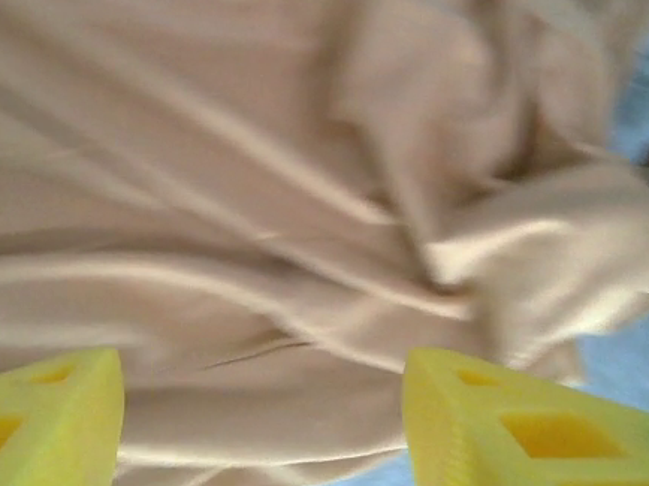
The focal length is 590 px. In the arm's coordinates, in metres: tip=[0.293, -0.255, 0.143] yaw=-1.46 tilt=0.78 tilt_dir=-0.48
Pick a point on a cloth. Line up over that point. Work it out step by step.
Cloth: at (172, 84)
Spot straight below the gripper: (98, 322)
Error right in the picture ≈ 0.024 m
Error up in the picture ≈ 0.084 m
Picture right, in the arm's axes = (cos(yaw), sin(yaw)) = (cos(-1.46), sin(-1.46)) = (0.111, -0.994)
Picture up, in the arm's axes = (-sin(yaw), cos(yaw)) = (0.994, 0.111)
Move = error right × picture right + error up × picture up = 0.024 × (0.111, -0.994) + 0.084 × (0.994, 0.111) = (0.086, -0.015) m
New position = tip + move = (0.293, -0.255) + (0.086, -0.015) = (0.379, -0.270) m
Distance to move = √(0.086² + (-0.015)²) = 0.087 m
Already lined up (within 0.02 m)? 0.087 ≥ 0.02, so no
